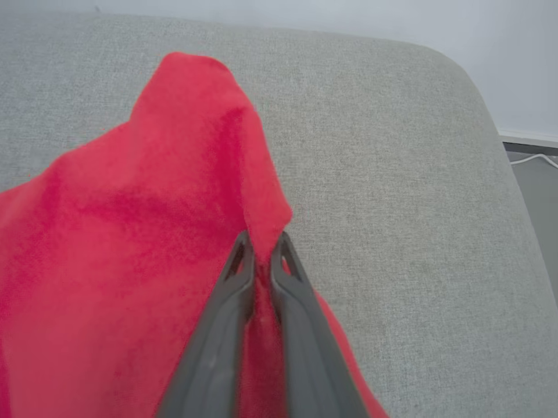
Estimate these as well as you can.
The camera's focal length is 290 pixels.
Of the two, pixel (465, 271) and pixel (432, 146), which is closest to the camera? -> Pixel (465, 271) is closer to the camera.
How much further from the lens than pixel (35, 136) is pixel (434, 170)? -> Depth difference is 2.0 in.
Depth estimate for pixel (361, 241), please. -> Looks like 7.8 in.
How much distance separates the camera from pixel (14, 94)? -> Depth: 7.6 in.
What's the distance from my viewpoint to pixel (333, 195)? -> Roughly 8.1 in.
